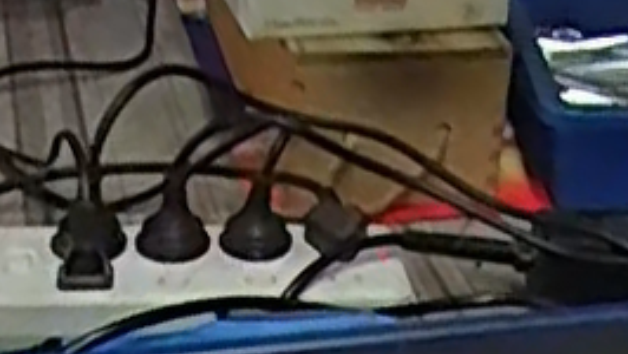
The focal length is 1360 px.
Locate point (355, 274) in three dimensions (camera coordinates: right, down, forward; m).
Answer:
(0.020, 0.047, 0.650)

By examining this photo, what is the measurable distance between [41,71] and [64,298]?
235 mm

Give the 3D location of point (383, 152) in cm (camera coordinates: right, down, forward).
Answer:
(3.8, -1.4, 74.5)

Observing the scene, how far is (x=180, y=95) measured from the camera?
84.2 centimetres

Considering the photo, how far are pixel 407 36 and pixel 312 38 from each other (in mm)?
53

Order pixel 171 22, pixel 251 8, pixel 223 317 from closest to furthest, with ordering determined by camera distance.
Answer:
pixel 223 317 < pixel 251 8 < pixel 171 22

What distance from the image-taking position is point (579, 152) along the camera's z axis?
2.427 feet

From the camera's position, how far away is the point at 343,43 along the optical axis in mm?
714

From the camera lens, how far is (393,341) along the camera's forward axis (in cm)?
54.1

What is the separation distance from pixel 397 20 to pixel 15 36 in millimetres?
313

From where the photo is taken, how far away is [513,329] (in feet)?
1.811

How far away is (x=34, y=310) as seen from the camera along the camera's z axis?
0.631 metres

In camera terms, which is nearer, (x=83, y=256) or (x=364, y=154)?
(x=83, y=256)

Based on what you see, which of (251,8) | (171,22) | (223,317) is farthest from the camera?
(171,22)

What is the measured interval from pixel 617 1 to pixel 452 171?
287 millimetres

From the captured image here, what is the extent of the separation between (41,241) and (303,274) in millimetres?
129

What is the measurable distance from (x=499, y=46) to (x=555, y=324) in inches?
8.55

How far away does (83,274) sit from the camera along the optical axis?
63.0 cm

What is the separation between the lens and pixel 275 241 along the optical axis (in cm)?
67.0

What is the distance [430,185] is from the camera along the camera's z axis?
76.8 cm

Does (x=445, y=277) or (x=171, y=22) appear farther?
(x=171, y=22)

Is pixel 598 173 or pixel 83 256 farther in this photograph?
pixel 598 173

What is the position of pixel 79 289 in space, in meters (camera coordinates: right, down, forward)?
(-0.107, 0.051, 0.630)
